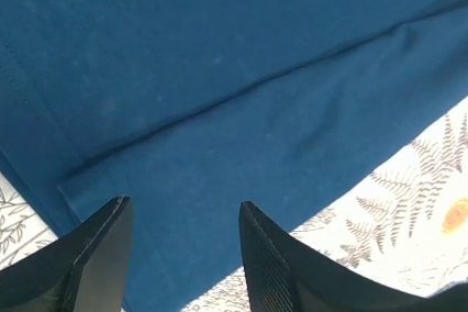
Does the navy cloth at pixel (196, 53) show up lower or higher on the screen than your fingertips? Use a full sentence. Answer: The navy cloth at pixel (196, 53) is higher in the camera image.
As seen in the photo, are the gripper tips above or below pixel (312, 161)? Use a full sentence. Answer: The gripper tips appear below pixel (312, 161) in the photo.
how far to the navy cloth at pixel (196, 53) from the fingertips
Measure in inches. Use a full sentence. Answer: Distance from the claw tips to the navy cloth at pixel (196, 53) is estimated at 3.0 inches.
